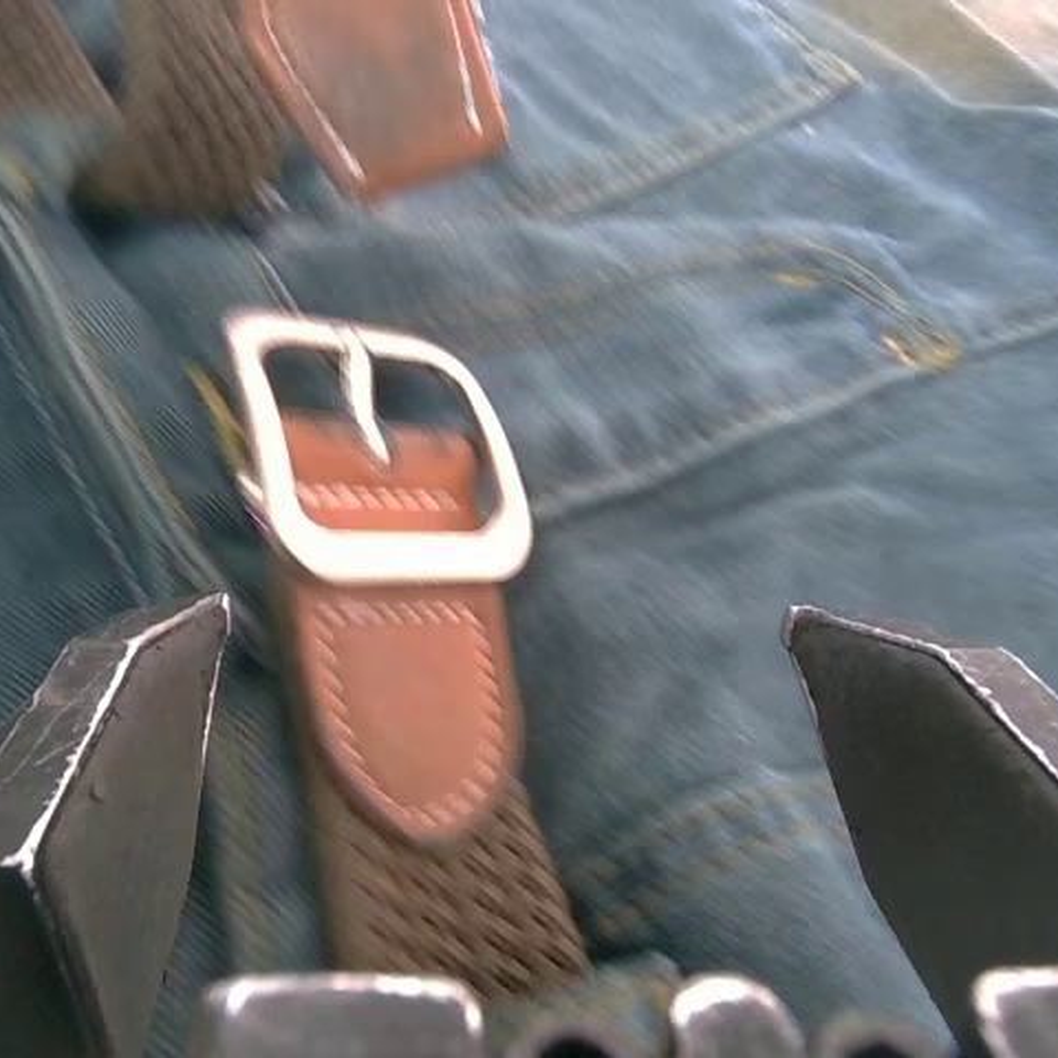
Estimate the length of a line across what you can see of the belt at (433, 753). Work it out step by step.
Real size ≈ 9.8 cm
Edge pixels: (355, 330), (478, 993)
Apparent size = sqrt((478 - 355)^2 + (993 - 330)^2) = 674 px
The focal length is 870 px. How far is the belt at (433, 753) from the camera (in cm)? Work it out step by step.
Depth = focal length * real size / apparent size = 870 * 9.8 / 674 = 12.6 cm
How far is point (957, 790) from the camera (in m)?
0.073
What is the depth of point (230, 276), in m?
0.149
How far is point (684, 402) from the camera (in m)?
0.165
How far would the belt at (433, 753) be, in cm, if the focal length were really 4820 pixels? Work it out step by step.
Depth = focal length * real size / apparent size = 4820 * 9.8 / 674 = 70.1 cm
